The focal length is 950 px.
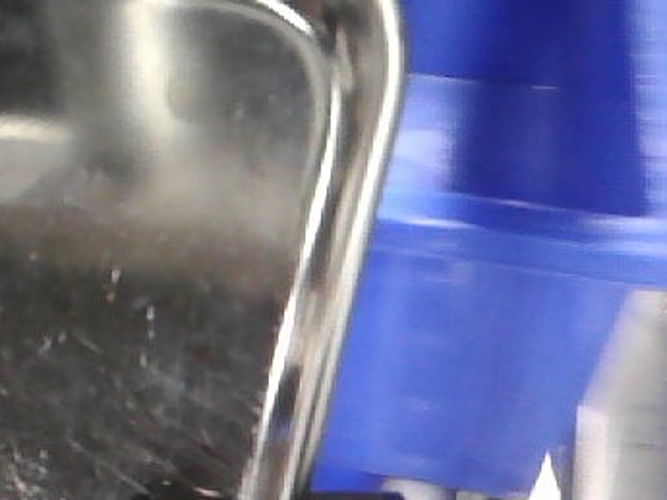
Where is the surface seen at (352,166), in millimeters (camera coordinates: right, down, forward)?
(3, -12, 143)

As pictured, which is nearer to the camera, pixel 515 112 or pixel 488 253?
pixel 488 253

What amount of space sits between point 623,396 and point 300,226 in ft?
1.190

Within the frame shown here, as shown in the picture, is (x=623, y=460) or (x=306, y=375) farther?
(x=623, y=460)

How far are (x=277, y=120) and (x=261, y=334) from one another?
0.031m

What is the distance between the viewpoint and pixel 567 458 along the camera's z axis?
0.427m

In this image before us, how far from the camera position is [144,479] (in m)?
0.129

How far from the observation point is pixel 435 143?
1.961ft

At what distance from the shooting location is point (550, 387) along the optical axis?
1.140 ft

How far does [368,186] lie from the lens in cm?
14.1

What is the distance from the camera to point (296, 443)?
0.413ft

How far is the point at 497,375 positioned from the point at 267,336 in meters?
0.223

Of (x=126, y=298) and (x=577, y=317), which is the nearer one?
(x=126, y=298)

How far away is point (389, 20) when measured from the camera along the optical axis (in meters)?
0.142

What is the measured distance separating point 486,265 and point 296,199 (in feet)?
0.531

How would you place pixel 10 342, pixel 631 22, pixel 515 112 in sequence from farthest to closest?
pixel 515 112 > pixel 631 22 > pixel 10 342

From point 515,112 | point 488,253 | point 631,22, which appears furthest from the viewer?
point 515,112

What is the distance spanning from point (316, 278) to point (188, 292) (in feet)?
0.073

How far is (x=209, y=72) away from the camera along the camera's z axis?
13.1 cm

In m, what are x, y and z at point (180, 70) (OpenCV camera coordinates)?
(-0.021, -0.025, 0.131)

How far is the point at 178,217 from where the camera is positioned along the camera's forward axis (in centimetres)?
12.8

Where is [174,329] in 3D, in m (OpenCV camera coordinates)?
(-0.021, 0.011, 0.128)

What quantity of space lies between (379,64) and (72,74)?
1.75 inches
